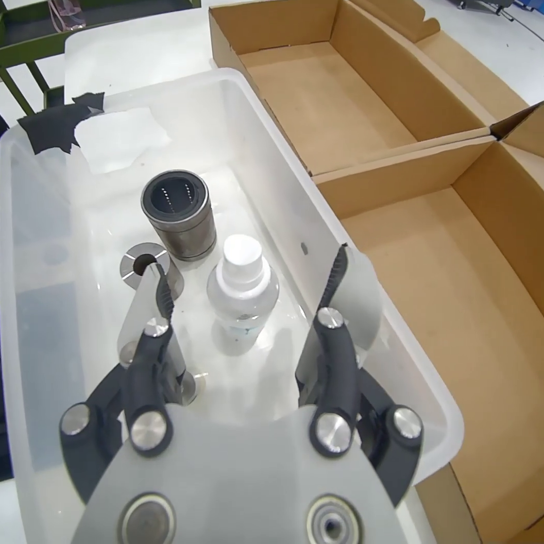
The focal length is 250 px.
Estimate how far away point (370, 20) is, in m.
0.31
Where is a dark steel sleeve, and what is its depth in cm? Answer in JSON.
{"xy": [178, 216], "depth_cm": 17.8}
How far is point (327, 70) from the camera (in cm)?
36.3
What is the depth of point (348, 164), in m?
0.20
